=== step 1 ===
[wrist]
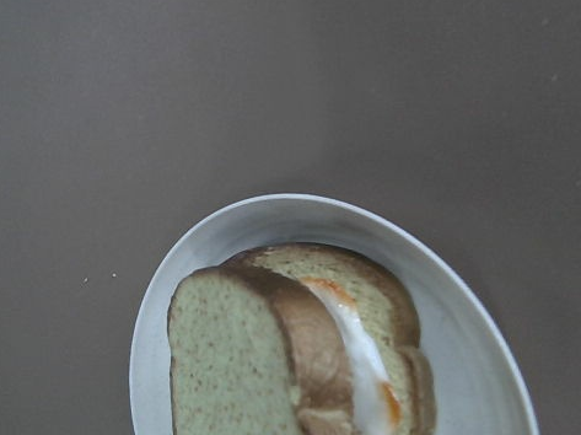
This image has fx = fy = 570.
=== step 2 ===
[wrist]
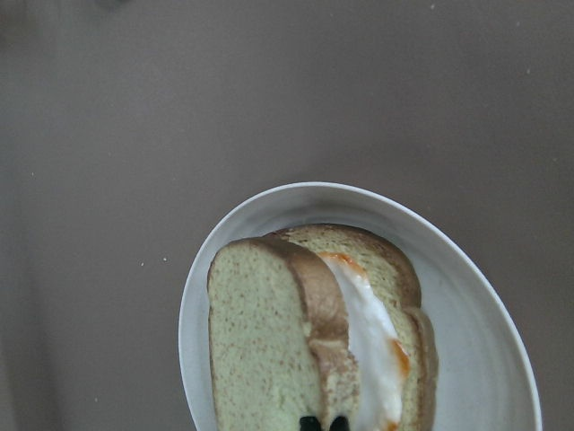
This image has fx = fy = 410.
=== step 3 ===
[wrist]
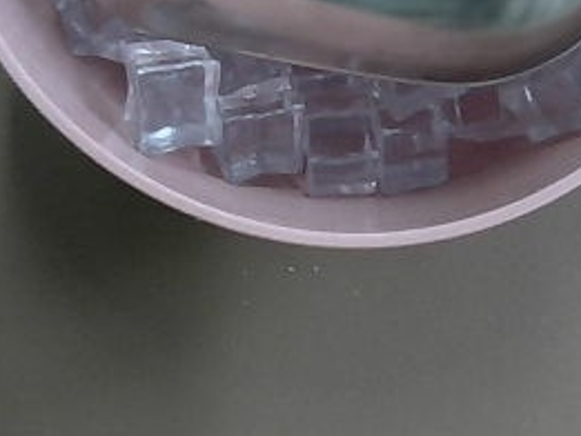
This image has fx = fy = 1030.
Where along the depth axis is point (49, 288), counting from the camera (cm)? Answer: 33.8 centimetres
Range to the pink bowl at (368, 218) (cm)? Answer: 25.9 centimetres
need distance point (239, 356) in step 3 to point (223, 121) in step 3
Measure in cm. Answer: 9.1 centimetres
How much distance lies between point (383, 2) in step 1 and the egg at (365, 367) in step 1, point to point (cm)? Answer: 15.1 centimetres
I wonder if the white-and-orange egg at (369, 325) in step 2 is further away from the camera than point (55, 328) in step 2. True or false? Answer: false
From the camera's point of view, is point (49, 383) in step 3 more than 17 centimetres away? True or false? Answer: true
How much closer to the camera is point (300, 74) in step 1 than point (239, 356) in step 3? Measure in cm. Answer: 7.0 centimetres
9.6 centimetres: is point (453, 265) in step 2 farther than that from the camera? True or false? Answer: true
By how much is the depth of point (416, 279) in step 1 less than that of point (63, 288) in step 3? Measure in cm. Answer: 11.6 centimetres
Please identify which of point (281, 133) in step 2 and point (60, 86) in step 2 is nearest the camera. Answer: point (281, 133) in step 2
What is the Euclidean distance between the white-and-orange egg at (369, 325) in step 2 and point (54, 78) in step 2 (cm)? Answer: 37.8 centimetres
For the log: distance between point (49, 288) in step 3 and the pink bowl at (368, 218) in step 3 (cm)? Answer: 12.7 centimetres
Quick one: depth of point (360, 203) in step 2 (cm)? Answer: 19.6 centimetres
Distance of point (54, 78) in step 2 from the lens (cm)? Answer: 39.5 centimetres
